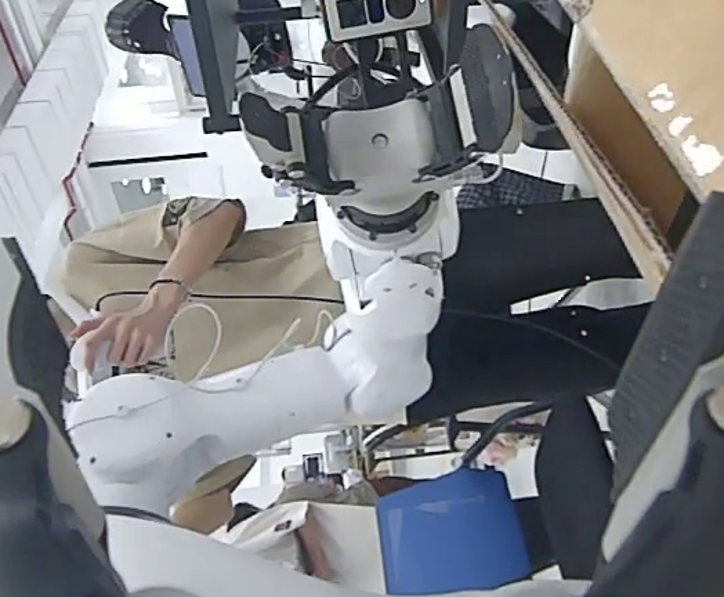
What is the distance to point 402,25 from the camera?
1.175ft

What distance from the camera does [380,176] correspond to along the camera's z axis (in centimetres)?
34.9

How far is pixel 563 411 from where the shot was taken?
1393mm

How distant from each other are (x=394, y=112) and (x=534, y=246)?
68.3 centimetres

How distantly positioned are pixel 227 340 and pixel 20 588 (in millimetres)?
932

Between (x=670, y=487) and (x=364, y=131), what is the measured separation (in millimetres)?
286

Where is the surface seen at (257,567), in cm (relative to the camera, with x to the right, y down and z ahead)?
(-8.2, 21.6, 57.9)

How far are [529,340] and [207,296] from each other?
0.471m

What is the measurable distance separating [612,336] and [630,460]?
0.991 meters

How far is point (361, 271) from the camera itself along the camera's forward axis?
0.507 m

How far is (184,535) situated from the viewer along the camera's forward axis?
0.567 metres

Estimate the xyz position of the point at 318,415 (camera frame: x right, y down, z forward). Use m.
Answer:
(-0.042, 0.119, 0.682)

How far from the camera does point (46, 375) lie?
10.2cm

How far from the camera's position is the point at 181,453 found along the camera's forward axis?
0.658 metres

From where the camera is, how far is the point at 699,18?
0.126 m

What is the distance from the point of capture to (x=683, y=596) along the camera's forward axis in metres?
0.067

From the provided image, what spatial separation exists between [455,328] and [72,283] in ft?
1.932

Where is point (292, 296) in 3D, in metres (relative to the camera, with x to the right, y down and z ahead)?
(-0.101, 0.009, 0.989)
